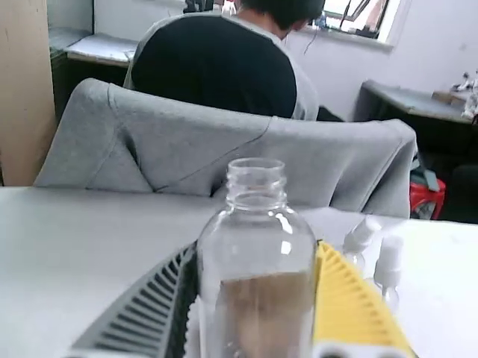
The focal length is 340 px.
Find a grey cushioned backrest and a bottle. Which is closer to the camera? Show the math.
Grey cushioned backrest: at (123, 139), depth ≈ 40.7 cm
Bottle: at (357, 240), depth ≈ 33.2 cm
Depths: 33.2 < 40.7
Answer: bottle
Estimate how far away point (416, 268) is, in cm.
50.9
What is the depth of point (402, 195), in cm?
57.2
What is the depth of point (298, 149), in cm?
44.3
